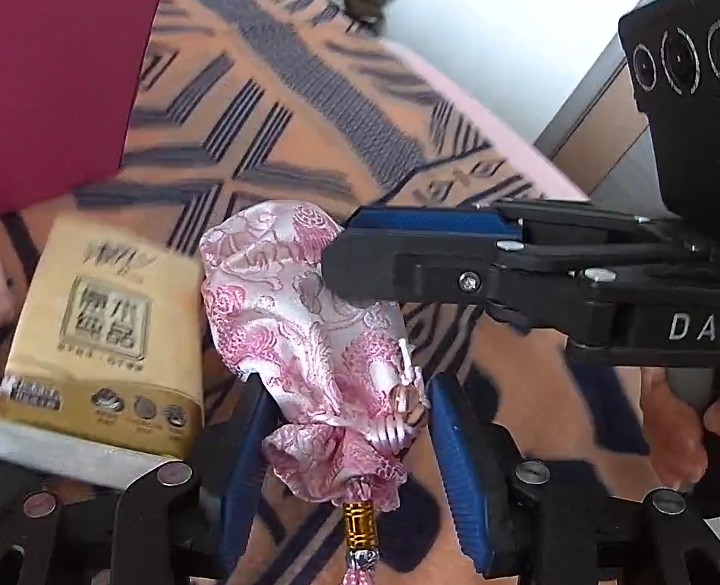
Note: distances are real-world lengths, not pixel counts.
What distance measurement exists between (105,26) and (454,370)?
188mm

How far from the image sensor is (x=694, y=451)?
5.54 inches

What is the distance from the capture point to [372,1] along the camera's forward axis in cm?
138.9

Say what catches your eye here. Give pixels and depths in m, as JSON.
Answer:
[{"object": "pink brocade pouch", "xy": [310, 331], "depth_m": 0.119}, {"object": "tan tissue pack", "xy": [102, 347], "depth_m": 0.105}]

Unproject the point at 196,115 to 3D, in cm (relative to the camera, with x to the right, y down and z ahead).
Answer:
(-8.7, -9.2, 22.4)

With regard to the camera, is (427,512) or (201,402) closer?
(201,402)

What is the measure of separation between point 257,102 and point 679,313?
9.62 inches

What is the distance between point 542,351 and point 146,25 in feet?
0.759

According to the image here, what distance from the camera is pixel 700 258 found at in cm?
10.5

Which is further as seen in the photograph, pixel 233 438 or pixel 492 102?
pixel 492 102

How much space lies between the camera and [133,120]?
0.661ft

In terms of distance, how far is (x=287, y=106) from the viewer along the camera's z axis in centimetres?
26.6

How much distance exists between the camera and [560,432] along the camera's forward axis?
20.3 cm

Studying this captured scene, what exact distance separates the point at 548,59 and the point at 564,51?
60mm

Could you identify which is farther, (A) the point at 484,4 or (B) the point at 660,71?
(A) the point at 484,4

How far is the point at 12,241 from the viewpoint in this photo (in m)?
0.139

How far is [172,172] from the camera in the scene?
19.5 cm

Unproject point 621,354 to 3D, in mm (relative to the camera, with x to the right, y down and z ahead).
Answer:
(60, 15, 95)
